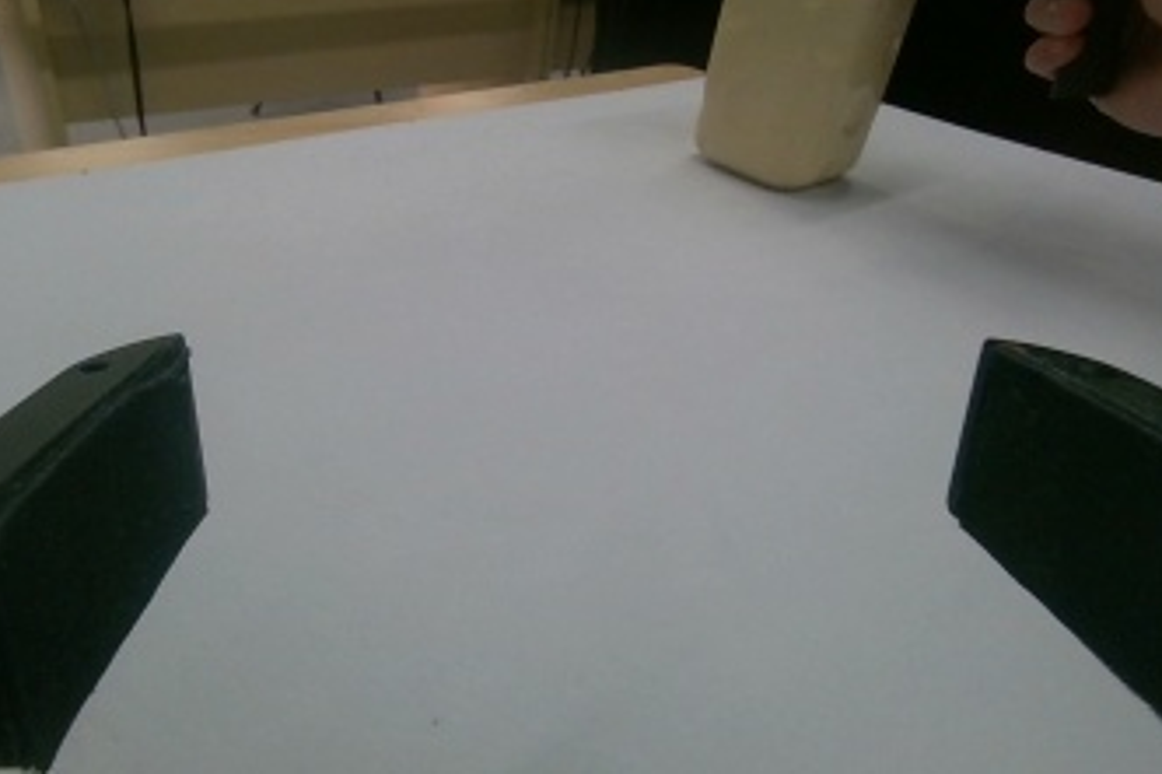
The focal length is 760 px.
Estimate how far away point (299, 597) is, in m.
0.188
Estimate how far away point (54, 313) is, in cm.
28.0
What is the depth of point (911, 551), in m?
0.219
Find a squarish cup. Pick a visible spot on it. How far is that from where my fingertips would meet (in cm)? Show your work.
Where the fingertips would meet: pixel (564, 367), depth ≈ 11.2 cm
Squarish cup: pixel (803, 78), depth ≈ 40.9 cm
Ahead = object depth − fingertip depth = 40.9 − 11.2 = 29.7 cm
Right of the fingertips ≈ 15.6 cm
Down from the fingertips ≈ -15.1 cm
Distance = √(ahead² + right² + down²) = √(29.7² + 15.6² + (-15.1)²) = 36.8 cm
